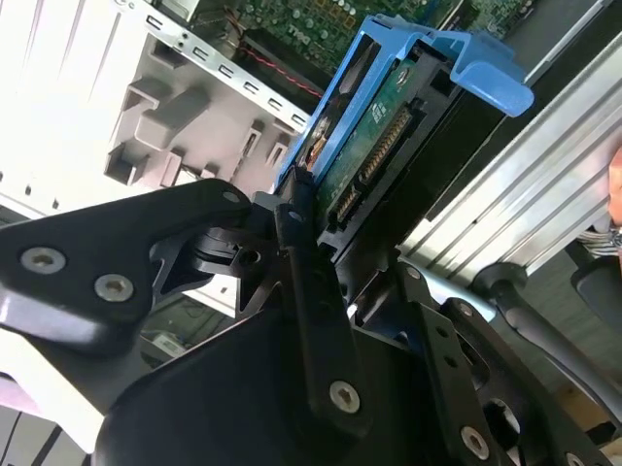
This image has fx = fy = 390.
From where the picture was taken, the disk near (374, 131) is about 123 mm away.
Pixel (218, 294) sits 639 mm from the camera.
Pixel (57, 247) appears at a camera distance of 70 mm.
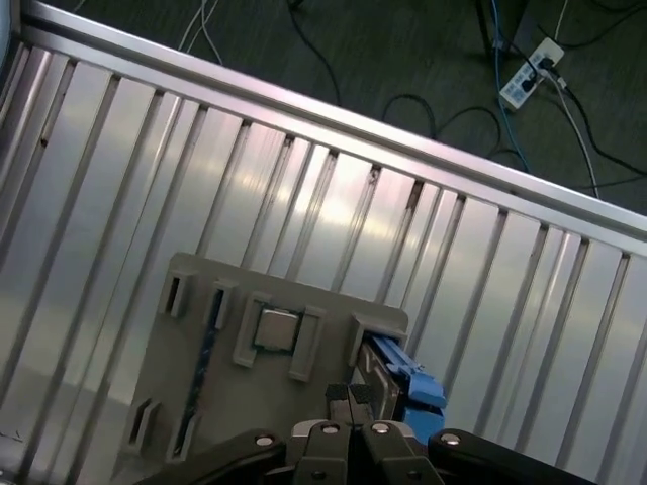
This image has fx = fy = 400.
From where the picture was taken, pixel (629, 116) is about 1236 mm away.
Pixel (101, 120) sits 347 mm from the camera.
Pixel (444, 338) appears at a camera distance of 350 mm.
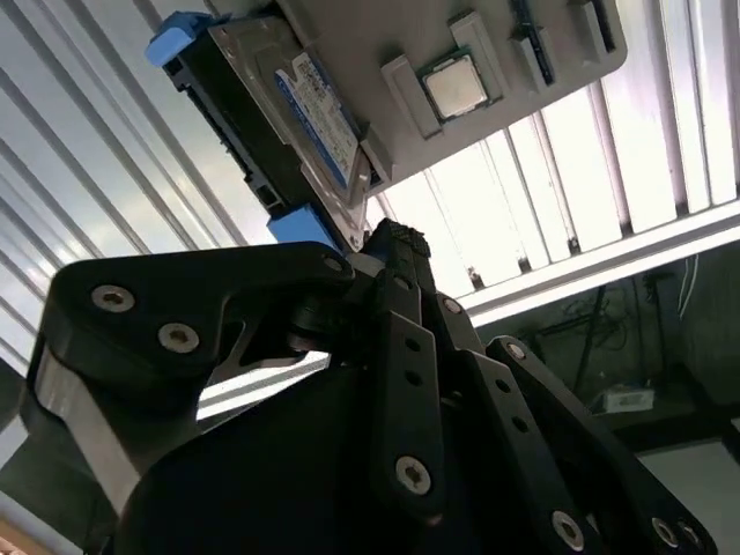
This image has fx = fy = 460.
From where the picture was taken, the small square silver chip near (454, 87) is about 285 mm away.
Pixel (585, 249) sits 359 mm from the camera.
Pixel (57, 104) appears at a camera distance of 320 mm.
